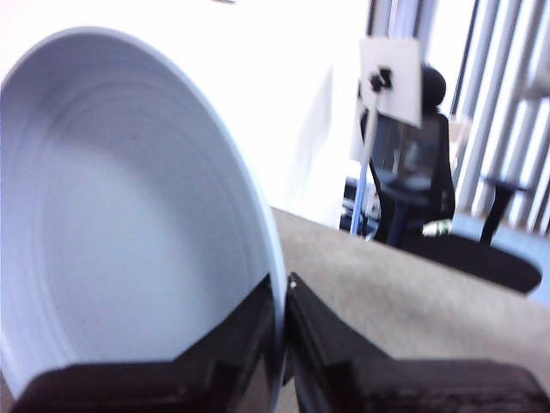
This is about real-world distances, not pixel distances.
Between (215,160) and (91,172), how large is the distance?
71mm

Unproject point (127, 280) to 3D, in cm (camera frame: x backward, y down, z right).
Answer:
(-17.9, 3.3, -7.0)

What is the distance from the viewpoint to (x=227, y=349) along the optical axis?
8.3 cm

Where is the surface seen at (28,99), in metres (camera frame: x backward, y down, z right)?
(-0.173, -0.048, -0.112)

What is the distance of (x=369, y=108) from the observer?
1.253 metres

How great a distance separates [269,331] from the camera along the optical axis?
0.105 metres

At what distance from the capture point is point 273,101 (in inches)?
42.61

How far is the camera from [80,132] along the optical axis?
0.584 ft

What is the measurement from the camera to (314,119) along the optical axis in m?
1.319

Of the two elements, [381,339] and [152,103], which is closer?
[152,103]

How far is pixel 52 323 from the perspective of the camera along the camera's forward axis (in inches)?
7.99

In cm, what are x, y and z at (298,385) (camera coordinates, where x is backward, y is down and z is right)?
(-10.7, 4.9, 0.5)

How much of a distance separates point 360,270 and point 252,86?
1.737ft

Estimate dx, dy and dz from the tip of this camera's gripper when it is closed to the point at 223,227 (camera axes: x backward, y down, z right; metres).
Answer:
(-0.019, -0.019, -0.023)

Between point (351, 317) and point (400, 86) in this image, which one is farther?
point (400, 86)

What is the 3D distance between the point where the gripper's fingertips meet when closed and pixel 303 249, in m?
0.724

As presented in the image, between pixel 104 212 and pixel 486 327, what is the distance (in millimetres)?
664

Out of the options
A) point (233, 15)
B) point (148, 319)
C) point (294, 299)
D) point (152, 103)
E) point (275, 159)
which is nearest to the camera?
point (294, 299)

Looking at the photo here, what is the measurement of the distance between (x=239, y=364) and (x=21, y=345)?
18.1cm

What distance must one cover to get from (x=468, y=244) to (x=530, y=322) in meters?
1.033

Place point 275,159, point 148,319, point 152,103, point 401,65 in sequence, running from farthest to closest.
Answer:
1. point 275,159
2. point 401,65
3. point 148,319
4. point 152,103

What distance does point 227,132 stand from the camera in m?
0.115

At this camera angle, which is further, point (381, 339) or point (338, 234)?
point (338, 234)

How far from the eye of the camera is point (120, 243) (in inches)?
7.03

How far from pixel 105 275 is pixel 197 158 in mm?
79

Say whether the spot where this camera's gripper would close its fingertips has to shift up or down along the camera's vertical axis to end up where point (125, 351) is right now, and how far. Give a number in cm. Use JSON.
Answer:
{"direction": "down", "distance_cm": 4.1}

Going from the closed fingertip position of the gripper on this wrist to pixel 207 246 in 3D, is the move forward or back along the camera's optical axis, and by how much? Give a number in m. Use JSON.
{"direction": "forward", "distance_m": 0.027}
